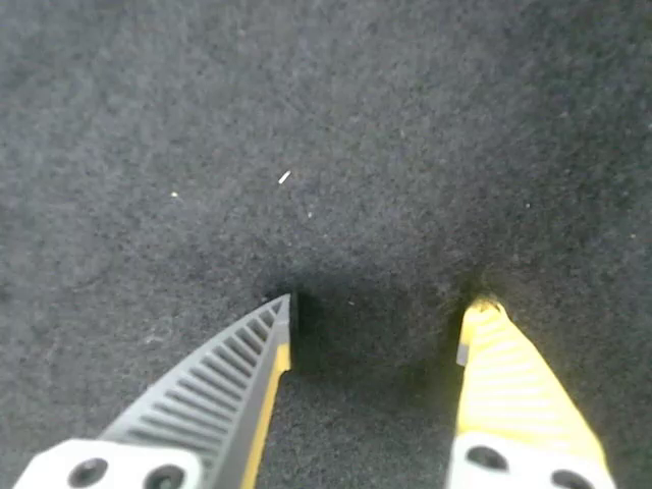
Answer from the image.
[request] Compare the depth of the point at <121, 185> and the point at <612, 425>. Which is farther?
[reply] the point at <612, 425>
[request] How far apart are the point at <458, 275> and the point at <426, 171> in real space, point to point? (Unit: millimeters)
[reply] 26mm
[request] From where this photo was taken, how far away is the point at <458, 275>? (Unit: millimeters)
[reply] 104mm
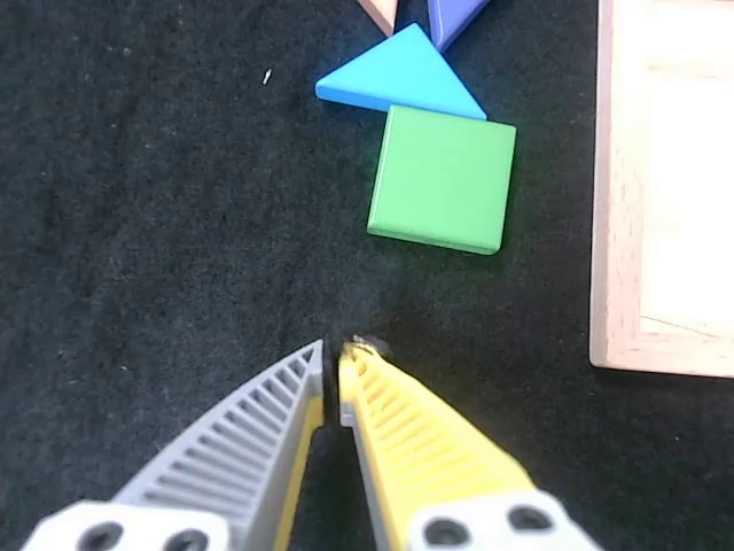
[request] Compare the depth of the point at <362, 231> and the point at <545, 524>. Which is farther?
[reply] the point at <362, 231>
[request] How far apart are the point at <362, 231> and the point at <45, 184> in real space, point to point? (Unit: millimeters)
[reply] 87mm
[request] From where this photo was taken, how far away is the point at <530, 258>? (Unit: millimeters)
[reply] 142mm
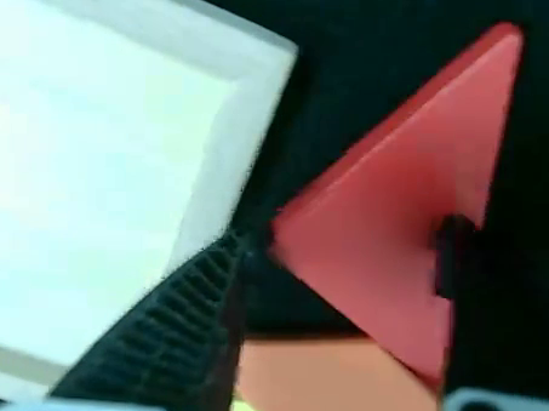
[request] Compare the depth of the point at <74, 404> and the point at <324, 182>. Which is farther?
[reply] the point at <324, 182>
[request] How far apart are the point at <74, 404> and the point at <273, 358> in real space, point to point? (Unit: millimeters)
[reply] 72mm
[request] From where this photo was taken, how far away is the point at <512, 307>? (Unit: millimeters)
[reply] 96mm
